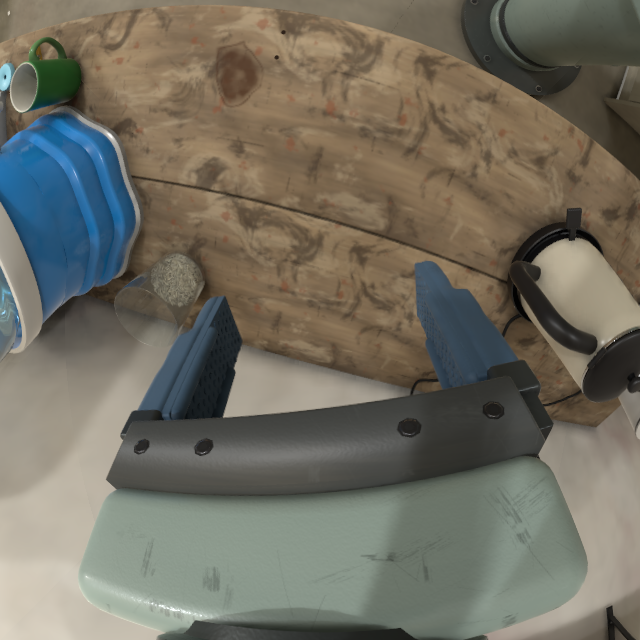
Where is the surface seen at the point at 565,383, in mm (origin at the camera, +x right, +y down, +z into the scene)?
(549, 142, 572)

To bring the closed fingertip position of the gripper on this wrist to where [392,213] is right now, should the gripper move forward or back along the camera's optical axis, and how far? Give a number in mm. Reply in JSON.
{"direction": "forward", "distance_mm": 262}

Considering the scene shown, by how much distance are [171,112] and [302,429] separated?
0.466m

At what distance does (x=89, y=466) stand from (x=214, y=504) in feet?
1.521

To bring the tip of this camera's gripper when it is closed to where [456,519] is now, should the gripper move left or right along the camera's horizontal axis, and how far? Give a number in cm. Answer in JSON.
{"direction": "right", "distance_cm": 2.0}

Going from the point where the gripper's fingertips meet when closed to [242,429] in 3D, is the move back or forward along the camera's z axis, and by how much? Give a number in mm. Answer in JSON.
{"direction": "back", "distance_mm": 87}

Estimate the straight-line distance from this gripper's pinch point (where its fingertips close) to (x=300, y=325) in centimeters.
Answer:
40.7

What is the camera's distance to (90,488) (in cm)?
32.7

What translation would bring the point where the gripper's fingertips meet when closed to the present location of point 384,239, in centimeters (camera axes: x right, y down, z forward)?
(9.0, -10.6, 28.9)

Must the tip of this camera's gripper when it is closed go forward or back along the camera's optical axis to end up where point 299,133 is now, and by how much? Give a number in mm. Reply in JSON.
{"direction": "forward", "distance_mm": 210}

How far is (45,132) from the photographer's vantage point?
29.3cm

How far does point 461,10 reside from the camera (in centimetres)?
65.3

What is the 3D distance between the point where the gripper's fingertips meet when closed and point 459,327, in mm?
72

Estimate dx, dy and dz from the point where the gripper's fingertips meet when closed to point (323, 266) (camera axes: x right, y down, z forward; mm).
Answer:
(4, -72, 328)

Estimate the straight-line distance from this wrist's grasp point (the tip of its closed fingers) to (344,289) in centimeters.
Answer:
35.3

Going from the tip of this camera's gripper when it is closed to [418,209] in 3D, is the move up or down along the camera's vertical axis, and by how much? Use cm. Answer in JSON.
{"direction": "up", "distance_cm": 14.1}

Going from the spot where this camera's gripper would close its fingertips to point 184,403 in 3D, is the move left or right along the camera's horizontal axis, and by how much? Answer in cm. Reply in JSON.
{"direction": "left", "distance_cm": 4.4}

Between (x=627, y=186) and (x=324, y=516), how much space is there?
0.590 meters

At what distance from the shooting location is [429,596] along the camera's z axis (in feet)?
0.104

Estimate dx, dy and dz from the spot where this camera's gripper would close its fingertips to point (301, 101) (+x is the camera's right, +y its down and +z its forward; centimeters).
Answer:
(-2.4, -26.0, 18.3)
